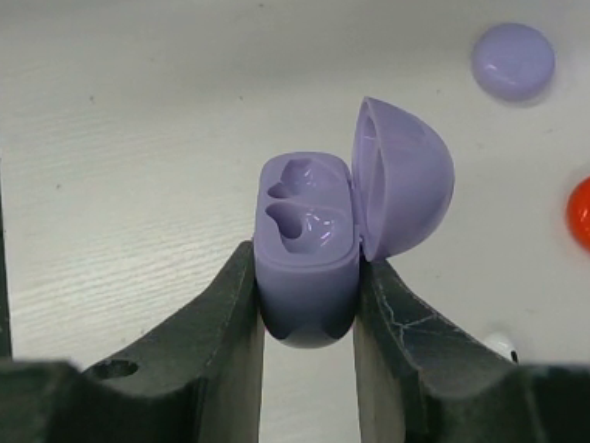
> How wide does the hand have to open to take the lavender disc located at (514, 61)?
0.05 m
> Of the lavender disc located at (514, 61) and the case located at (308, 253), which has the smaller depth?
the case
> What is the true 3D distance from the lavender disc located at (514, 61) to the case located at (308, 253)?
0.28 m
